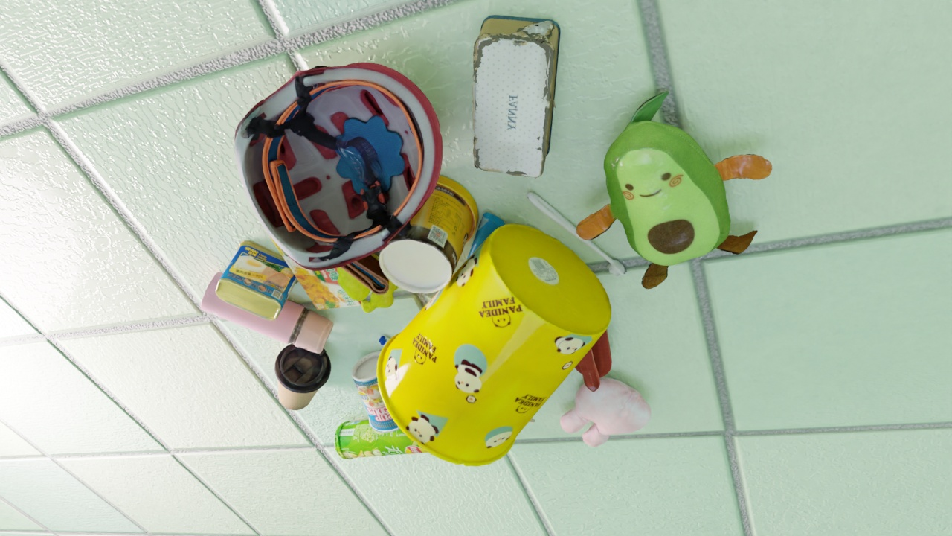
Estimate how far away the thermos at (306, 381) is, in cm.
117.9
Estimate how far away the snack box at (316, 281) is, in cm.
101.0
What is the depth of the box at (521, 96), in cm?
74.8
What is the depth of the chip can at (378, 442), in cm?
126.2
